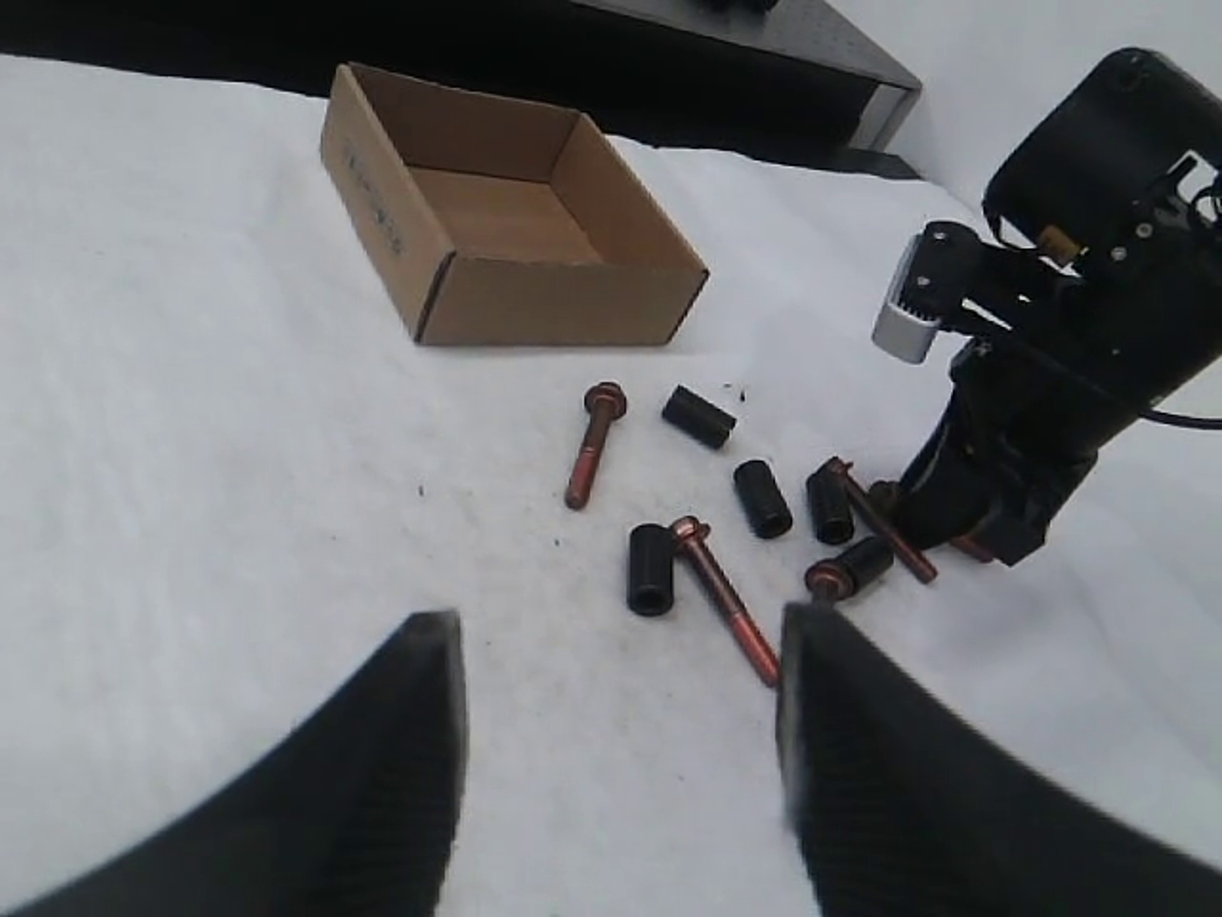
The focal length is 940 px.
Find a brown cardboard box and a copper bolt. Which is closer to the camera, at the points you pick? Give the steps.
Brown cardboard box: pixel (506, 230), depth ≈ 51.3 cm
Copper bolt: pixel (909, 554), depth ≈ 43.6 cm
Comparison: 43.6 < 51.3
Closer to the camera: copper bolt
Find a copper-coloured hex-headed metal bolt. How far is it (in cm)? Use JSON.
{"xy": [604, 400], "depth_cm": 42.1}
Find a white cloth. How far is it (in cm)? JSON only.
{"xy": [249, 478], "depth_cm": 32.1}
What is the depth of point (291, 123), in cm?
49.8
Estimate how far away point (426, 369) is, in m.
0.401
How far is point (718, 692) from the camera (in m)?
0.340
